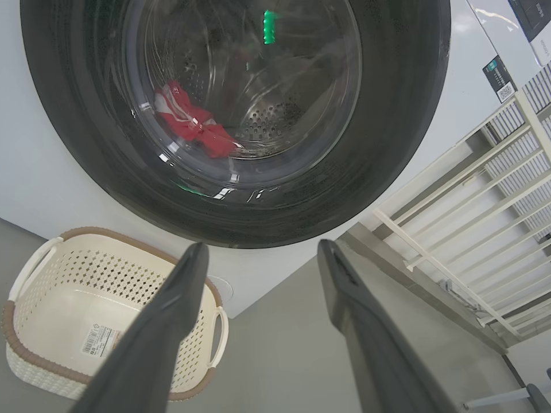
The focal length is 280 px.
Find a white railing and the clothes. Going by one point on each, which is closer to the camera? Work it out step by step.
White railing: pixel (478, 218), depth ≈ 166.3 cm
Clothes: pixel (191, 123), depth ≈ 45.2 cm
Compare the depths: 45.2 < 166.3
Closer to the camera: clothes
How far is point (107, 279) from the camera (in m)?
0.512
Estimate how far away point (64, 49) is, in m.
0.295
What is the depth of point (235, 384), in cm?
59.9
